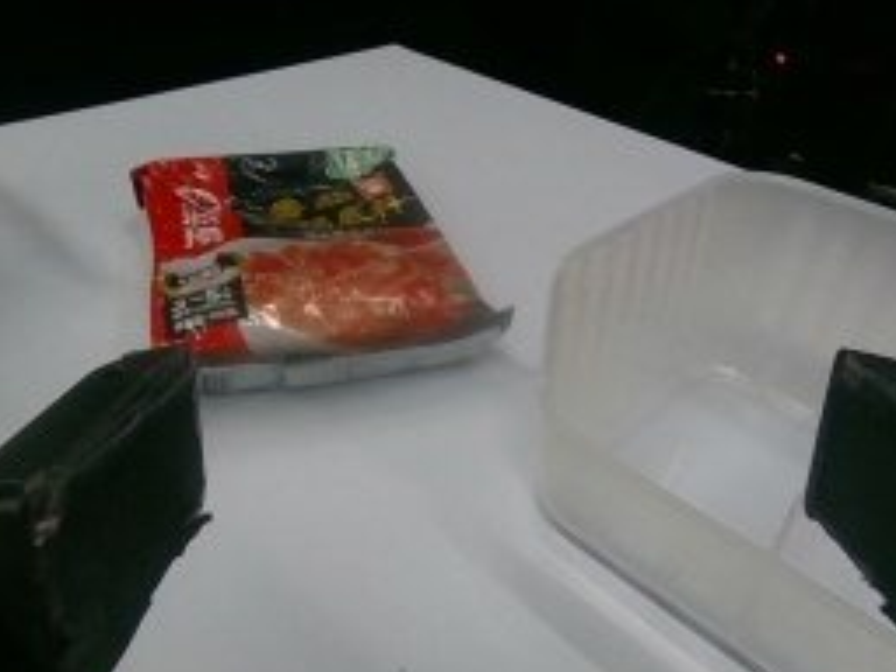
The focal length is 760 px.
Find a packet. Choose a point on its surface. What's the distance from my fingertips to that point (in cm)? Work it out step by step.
Where the fingertips would meet: at (489, 397), depth ≈ 11.2 cm
Packet: at (313, 292), depth ≈ 30.7 cm
Forward = object depth - fingertip depth = 30.7 - 11.2 = 19.5 cm
Right of the fingertips ≈ -5.5 cm
Down from the fingertips ≈ -3.1 cm
Straight-line distance = √(forward² + right² + down²) = √(19.5² + (-5.5)² + (-3.1)²) = 20.5 cm
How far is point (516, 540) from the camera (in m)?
0.263
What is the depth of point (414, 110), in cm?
60.6
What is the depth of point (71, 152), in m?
0.508
